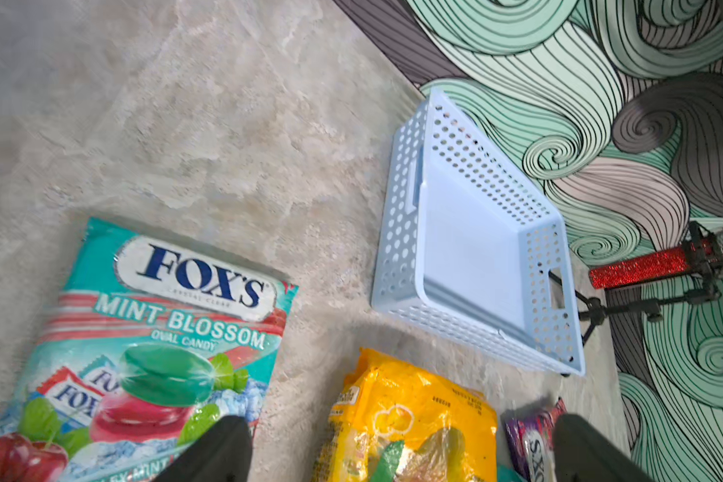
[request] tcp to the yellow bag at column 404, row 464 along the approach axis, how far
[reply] 3.7 inches
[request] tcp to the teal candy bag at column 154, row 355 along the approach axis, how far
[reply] 3.4 inches
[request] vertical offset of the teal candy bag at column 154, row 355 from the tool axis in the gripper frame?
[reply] down by 2.3 inches
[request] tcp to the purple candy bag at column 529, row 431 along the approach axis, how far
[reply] 8.8 inches
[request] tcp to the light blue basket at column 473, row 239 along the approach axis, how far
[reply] 15.5 inches
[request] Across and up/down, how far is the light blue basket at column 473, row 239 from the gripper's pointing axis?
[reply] right by 4.4 inches / down by 5.4 inches
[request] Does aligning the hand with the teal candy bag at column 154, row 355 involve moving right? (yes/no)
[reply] no
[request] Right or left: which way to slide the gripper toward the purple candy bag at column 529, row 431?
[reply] right
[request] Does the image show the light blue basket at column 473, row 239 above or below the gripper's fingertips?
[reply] above
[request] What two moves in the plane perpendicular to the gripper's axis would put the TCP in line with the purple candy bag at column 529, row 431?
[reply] right by 6.8 inches / down by 12.6 inches
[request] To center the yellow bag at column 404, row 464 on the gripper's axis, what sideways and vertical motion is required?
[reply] right by 0.1 inches / down by 6.8 inches
